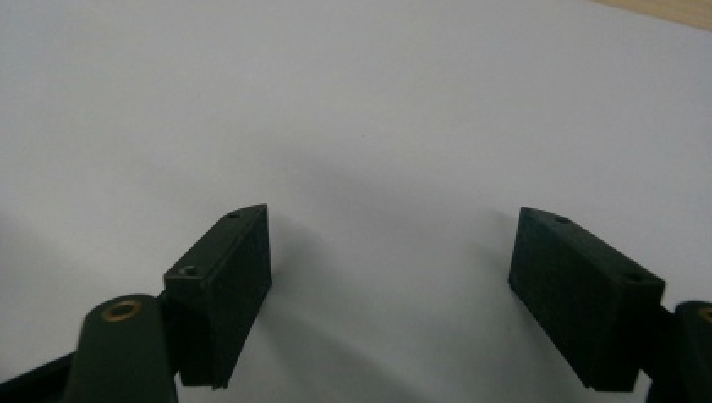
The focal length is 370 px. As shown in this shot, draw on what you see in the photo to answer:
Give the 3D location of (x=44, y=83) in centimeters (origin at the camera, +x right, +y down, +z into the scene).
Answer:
(-12.3, -4.7, 14.4)

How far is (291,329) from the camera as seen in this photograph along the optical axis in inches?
3.81

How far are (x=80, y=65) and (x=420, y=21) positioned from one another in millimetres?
145

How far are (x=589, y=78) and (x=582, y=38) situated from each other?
0.026 meters

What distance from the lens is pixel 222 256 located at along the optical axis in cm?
6.6

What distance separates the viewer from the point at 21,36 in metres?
0.158

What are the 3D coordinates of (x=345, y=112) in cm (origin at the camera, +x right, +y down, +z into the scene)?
(-0.4, -3.3, 13.6)

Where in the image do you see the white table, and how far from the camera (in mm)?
[352, 100], 140 mm

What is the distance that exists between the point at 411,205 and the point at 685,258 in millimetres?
81

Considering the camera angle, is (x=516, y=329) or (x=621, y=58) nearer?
(x=516, y=329)

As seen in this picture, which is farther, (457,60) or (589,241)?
(457,60)

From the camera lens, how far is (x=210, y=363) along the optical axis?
62 millimetres

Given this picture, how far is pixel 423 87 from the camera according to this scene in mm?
143

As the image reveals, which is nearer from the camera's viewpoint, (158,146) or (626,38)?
(158,146)

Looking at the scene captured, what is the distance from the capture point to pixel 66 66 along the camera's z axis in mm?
149

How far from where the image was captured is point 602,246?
0.069 m

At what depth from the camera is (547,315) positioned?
77mm

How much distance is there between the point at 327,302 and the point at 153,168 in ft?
0.248
